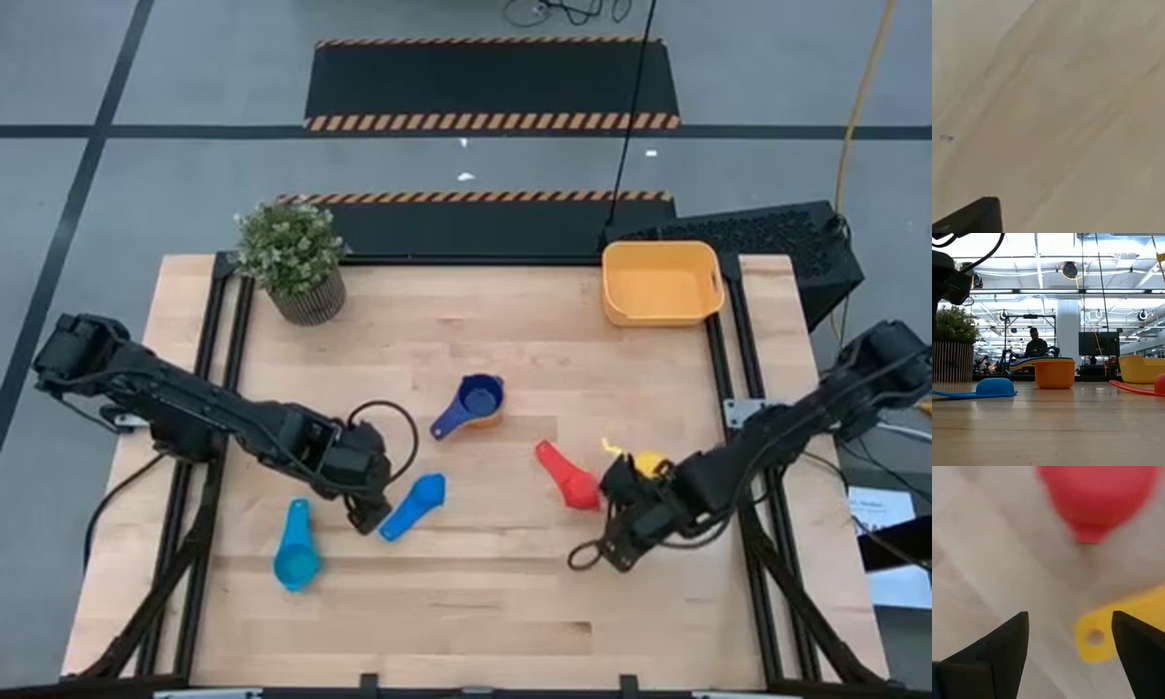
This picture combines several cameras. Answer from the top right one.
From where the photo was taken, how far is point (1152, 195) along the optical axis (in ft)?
0.53

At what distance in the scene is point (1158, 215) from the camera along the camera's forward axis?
0.16 meters

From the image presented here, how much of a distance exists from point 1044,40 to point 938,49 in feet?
0.11

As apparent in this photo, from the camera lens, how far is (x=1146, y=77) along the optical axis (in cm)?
15.4

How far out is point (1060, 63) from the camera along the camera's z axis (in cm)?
15.1

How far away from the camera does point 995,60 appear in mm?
150

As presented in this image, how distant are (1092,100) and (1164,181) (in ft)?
0.14

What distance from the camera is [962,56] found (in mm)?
149

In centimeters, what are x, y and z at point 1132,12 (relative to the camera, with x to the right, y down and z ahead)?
(2.9, -3.5, 15.0)

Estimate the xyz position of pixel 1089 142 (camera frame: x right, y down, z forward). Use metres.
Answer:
(0.015, 0.009, 0.156)

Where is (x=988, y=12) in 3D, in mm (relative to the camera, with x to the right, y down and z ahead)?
(-19, -33, 147)

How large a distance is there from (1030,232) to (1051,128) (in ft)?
0.13

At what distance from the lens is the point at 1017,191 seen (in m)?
0.16

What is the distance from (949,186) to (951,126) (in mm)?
21

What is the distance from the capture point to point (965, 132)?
0.501ft

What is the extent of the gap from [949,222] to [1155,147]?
0.299 feet

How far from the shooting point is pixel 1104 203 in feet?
0.53
